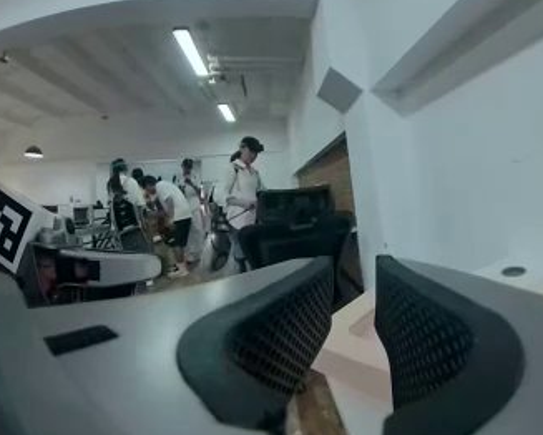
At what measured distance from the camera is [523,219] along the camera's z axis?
47.6cm

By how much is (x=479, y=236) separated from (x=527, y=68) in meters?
0.560

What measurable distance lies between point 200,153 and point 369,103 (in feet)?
16.862

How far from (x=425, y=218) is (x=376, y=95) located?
2.050 ft

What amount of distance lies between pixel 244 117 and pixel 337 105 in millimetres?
4570

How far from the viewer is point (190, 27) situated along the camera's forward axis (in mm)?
2497

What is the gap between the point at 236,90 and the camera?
413.2 cm

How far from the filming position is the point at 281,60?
3.025 metres

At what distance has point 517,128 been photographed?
16.52 inches

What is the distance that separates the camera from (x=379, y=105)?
1.001m

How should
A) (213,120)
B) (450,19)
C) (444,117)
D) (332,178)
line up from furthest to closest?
1. (213,120)
2. (332,178)
3. (444,117)
4. (450,19)

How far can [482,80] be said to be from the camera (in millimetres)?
482

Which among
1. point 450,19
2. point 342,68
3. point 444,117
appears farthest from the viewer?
point 342,68

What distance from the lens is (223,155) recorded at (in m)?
5.637

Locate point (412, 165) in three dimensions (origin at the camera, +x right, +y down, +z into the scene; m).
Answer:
(0.632, -0.211, 1.005)

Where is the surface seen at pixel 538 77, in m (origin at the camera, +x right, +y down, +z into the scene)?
(0.612, -0.285, 0.304)

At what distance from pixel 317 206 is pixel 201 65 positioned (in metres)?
3.163

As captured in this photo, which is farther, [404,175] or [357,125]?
[357,125]

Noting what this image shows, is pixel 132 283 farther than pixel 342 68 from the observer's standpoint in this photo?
No

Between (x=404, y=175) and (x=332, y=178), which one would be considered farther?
(x=332, y=178)

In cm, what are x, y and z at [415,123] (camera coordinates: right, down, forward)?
(61.8, -38.4, 91.0)

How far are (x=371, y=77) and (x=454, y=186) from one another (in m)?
0.612

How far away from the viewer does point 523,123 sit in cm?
39.5
